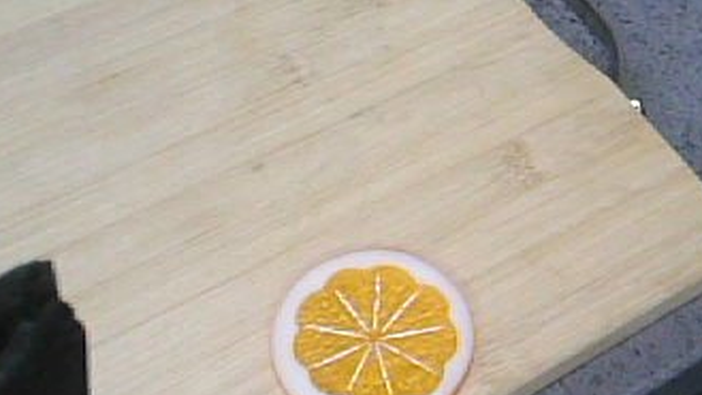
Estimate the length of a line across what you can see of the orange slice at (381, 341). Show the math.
True size ≈ 5.8 cm
Opposite edges: (272, 341), (472, 341)
Size in the image = 472 − 272 = 200 px
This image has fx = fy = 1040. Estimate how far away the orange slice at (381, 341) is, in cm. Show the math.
Distance from the camera = focal length × true size / size in the image = 1040 × 5.8 / 200 = 30.2 cm
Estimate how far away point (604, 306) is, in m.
0.32
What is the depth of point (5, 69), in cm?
36.6
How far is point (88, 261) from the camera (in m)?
0.32
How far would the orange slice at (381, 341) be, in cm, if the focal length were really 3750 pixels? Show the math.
Distance from the camera = focal length × true size / size in the image = 3750 × 5.8 / 200 = 108.8 cm
